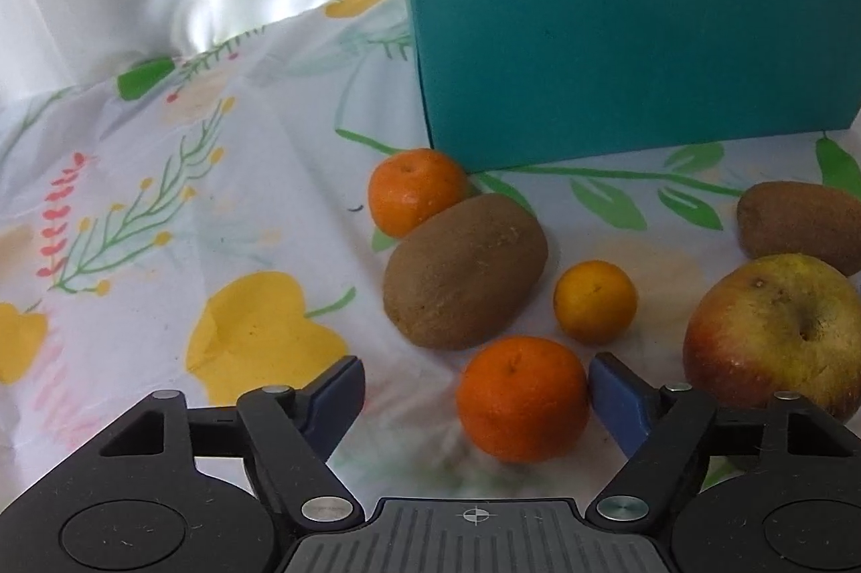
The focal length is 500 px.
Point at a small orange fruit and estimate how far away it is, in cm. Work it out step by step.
Location: (594, 301)
Opposite edges: (553, 302), (637, 302)
Size in the image = 637 - 553 = 84 px
Physical size ≈ 3.1 cm
Depth = focal length × physical size / size in the image = 500 × 3.1 / 84 = 18.5 cm
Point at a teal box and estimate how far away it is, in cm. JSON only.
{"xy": [647, 69], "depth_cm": 21.0}
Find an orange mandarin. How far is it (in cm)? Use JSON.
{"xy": [523, 407], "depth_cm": 13.8}
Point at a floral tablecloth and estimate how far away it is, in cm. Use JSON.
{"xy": [137, 216], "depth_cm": 25.0}
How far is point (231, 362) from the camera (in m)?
0.19
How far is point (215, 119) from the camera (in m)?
0.30
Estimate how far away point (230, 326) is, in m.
0.20
